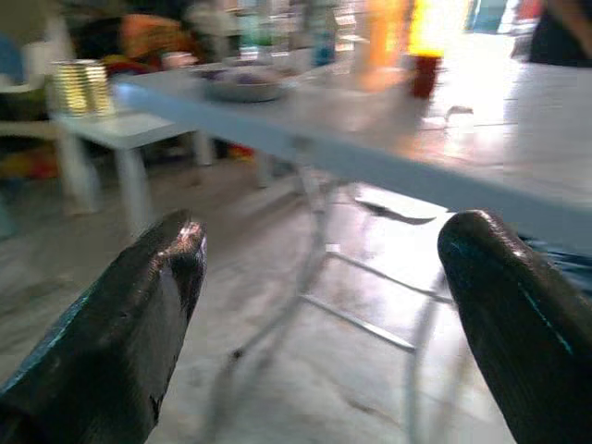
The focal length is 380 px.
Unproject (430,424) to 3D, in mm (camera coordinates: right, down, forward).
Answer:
(322, 489, 898)

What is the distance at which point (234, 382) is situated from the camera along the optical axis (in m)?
0.973

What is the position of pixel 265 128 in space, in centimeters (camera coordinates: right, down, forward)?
(-3.8, -11.4, 48.0)

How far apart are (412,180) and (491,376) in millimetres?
334

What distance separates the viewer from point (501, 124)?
1.649 feet

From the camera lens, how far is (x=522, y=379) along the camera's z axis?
69 millimetres

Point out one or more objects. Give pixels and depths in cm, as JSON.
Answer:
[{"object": "long white bench", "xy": [388, 139], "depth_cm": 44.2}]

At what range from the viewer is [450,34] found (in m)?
0.557

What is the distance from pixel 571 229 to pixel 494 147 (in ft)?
0.454

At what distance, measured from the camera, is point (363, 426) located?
888mm

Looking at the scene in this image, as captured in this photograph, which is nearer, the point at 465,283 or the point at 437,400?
the point at 465,283

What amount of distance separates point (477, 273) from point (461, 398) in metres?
1.047

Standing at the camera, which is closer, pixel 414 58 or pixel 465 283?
pixel 465 283

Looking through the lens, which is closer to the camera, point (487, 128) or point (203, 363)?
point (487, 128)

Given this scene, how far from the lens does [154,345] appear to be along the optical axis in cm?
6.8

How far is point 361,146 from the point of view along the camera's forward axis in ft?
1.379

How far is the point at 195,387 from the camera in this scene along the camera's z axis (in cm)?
96.1

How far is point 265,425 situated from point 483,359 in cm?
92.8
